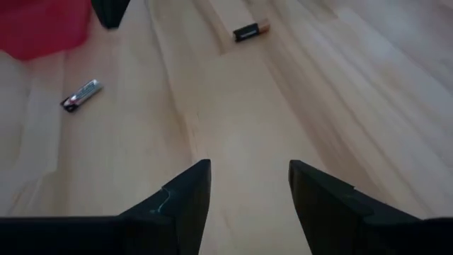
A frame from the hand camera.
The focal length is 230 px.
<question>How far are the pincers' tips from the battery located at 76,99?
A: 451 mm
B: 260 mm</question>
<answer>B</answer>
